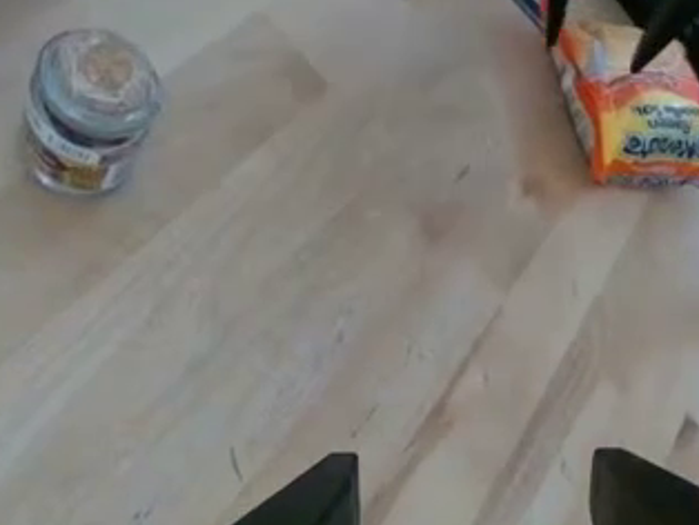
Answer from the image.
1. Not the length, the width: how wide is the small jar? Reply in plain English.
The small jar is approximately 1.5 inches in width.
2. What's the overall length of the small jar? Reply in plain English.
Measured end to end, the small jar is approximately 2.4 inches.
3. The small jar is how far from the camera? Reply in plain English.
The distance from the camera to the small jar is 9.0 inches.
